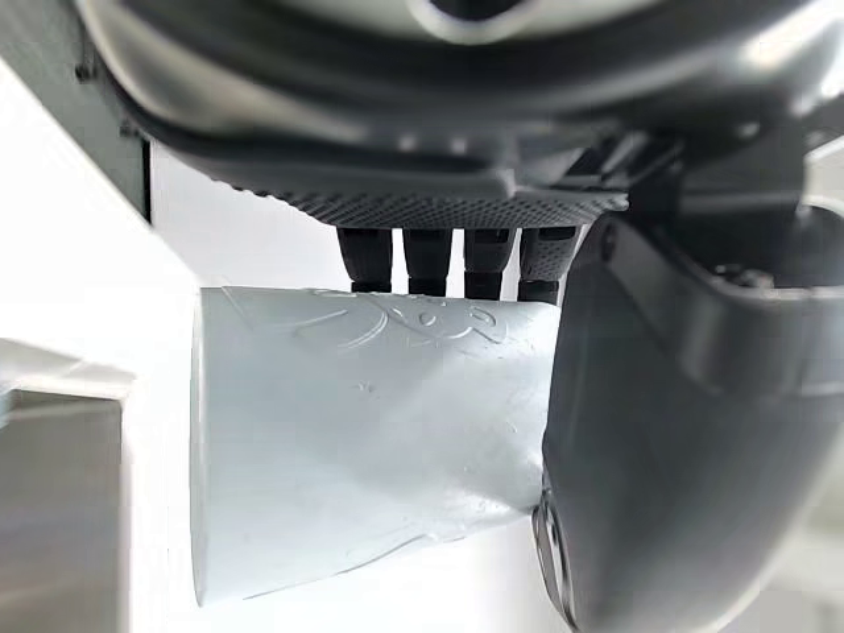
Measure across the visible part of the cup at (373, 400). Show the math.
Real size ≈ 6.1 cm
Endpoints: (366, 564), (378, 294)
Apparent size = √((378 − 366)² + (564 − 294)²) = 270 px
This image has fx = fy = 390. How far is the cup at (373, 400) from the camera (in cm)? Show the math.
Depth = focal length × real size ÷ apparent size = 390 × 6.1 ÷ 270 = 8.8 cm
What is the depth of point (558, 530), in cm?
7.4
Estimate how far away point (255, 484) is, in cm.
7.4
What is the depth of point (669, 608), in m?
0.065
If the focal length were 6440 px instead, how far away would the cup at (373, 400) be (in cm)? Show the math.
Depth = focal length × real size ÷ apparent size = 6440 × 6.1 ÷ 270 = 145.5 cm
